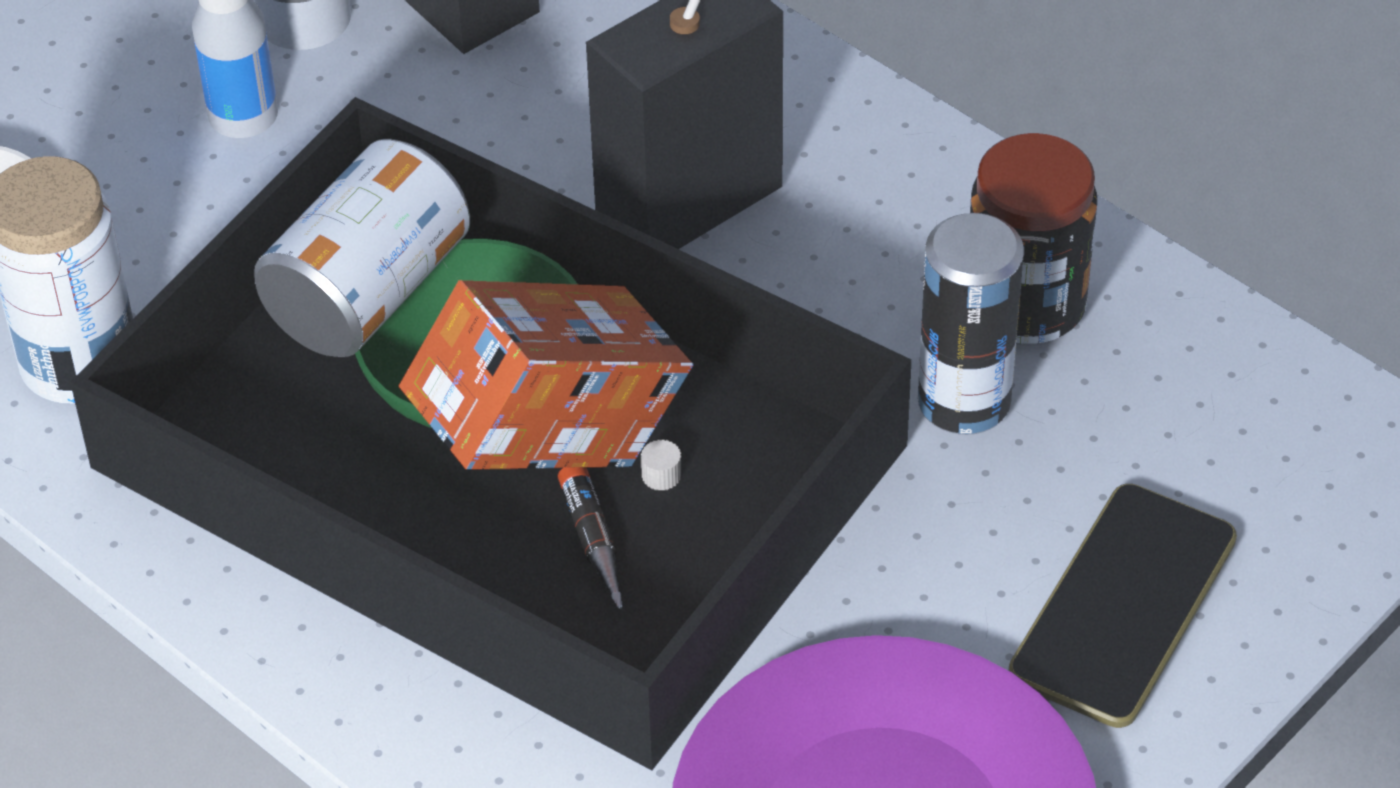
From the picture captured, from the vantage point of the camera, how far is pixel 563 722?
1817 millimetres

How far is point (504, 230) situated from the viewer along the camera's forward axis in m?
2.01

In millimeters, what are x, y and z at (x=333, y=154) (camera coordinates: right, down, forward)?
(-214, -140, 2008)

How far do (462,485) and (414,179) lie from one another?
0.566 ft

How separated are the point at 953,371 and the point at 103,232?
1.554 feet

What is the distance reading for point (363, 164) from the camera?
1.92 metres

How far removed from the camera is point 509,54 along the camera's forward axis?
2.14m

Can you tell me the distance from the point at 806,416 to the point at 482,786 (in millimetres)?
302

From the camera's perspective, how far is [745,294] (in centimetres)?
191.4

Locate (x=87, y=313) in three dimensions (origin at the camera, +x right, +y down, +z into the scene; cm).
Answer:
(-34.0, -4.5, 190.7)

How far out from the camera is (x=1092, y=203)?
6.318 feet

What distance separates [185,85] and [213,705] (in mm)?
454

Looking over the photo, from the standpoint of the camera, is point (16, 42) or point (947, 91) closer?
point (16, 42)

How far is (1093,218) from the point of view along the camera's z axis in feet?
6.32

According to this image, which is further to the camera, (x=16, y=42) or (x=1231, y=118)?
(x=1231, y=118)

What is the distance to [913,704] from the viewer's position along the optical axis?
181.1 centimetres

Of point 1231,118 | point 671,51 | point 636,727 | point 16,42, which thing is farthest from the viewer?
point 1231,118
